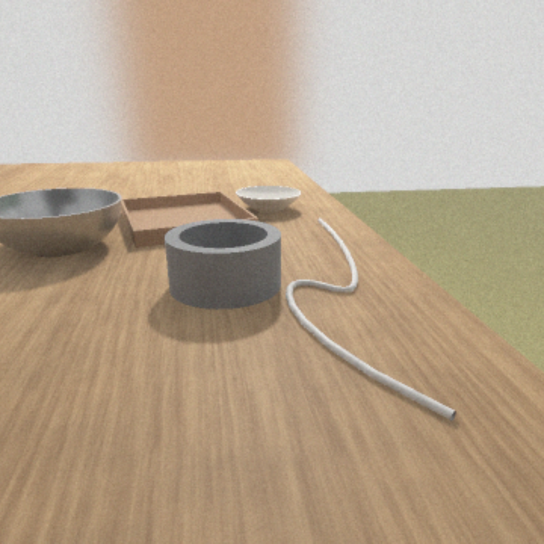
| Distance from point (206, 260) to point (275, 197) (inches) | 14.1 |
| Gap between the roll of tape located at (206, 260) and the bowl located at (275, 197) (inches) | 7.0 |
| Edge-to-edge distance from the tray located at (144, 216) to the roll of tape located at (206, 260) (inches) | 3.5 |
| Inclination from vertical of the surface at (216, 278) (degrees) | 0 |
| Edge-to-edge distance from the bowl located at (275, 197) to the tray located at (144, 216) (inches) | 0.3 |
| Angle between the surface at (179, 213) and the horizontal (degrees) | 1 |
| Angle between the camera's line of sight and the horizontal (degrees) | 22 |
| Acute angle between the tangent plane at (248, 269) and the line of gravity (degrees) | 0 |
